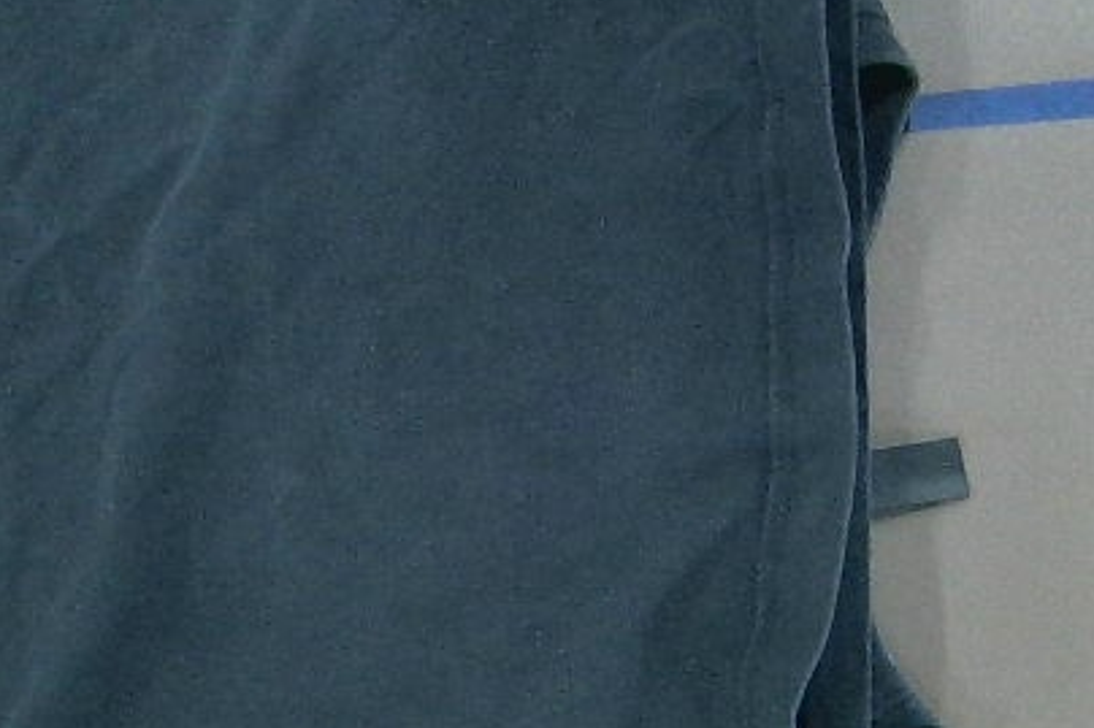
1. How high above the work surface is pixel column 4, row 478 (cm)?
~0.0cm
